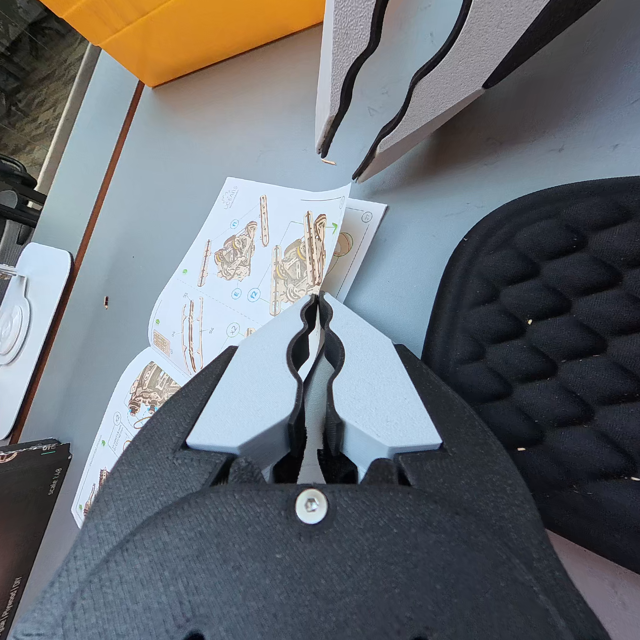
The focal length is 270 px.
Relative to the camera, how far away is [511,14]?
0.291 feet

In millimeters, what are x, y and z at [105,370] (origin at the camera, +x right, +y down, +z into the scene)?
(-193, 45, 241)

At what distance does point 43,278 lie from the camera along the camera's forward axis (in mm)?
330

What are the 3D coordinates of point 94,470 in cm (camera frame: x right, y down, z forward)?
(-17.6, 11.8, 21.0)

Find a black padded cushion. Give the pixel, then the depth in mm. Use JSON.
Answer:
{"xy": [540, 311], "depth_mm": 97}

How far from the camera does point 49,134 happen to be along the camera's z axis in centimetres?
294.9

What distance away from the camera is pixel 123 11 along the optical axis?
8.78 inches

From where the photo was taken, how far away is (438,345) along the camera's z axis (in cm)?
11.2

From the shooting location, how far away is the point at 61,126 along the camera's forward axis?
111.73 inches

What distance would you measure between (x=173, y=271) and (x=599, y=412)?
26.3 centimetres

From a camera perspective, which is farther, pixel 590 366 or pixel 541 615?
pixel 590 366

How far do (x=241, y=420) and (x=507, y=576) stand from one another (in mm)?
59

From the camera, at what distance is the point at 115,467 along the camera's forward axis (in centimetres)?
6.0

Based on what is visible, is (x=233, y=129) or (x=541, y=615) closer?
(x=541, y=615)

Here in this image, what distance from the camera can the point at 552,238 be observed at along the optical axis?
98 mm

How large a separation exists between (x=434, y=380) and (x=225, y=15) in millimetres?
307

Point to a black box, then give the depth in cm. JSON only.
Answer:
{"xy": [24, 512], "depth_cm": 21.7}

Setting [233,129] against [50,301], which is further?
[50,301]

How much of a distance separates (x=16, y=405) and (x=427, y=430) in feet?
1.419

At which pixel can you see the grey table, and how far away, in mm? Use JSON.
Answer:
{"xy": [214, 145], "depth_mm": 234}

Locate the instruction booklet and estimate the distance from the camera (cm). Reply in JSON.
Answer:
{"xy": [242, 263], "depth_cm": 18.6}
